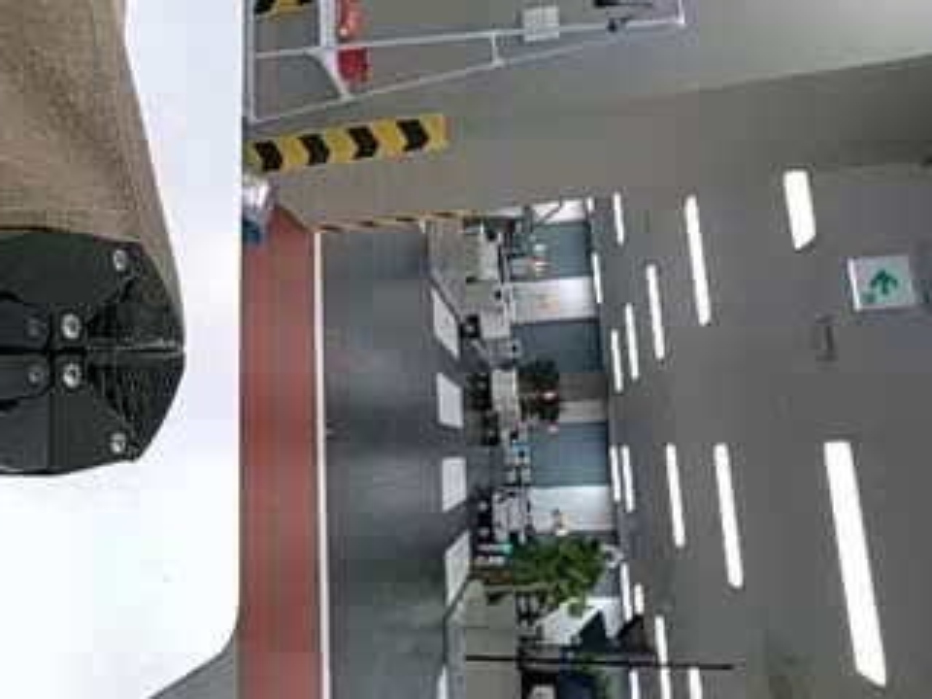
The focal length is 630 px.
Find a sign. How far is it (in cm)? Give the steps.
Location: (883, 283)
Opposite edges: (881, 259), (886, 311)
Apparent size = sqrt((886 - 881)**2 + (311 - 259)**2) = 52 px
Physical size ~ 22.5 cm
Depth = focal length * physical size / apparent size = 630 * 22.5 / 52 = 272.6 cm
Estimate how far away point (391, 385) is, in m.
4.849
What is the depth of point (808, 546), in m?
4.114
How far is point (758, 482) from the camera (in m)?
4.966
